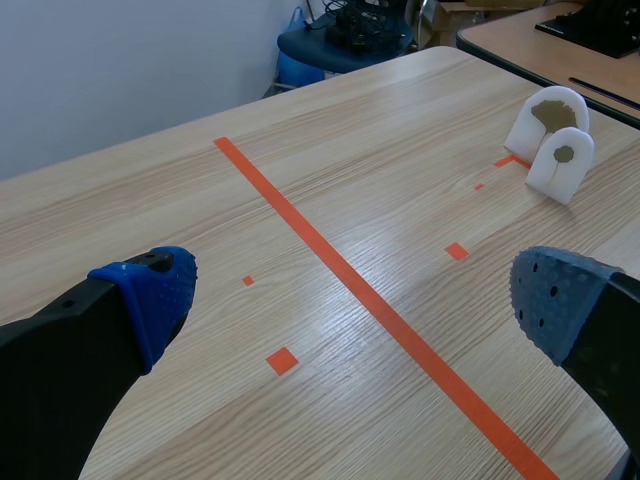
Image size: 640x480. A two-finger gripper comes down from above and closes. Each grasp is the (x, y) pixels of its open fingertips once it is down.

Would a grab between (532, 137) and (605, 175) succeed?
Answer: Yes

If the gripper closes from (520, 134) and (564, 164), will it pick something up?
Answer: No

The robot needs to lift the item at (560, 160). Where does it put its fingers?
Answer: [[541, 140], [593, 172]]

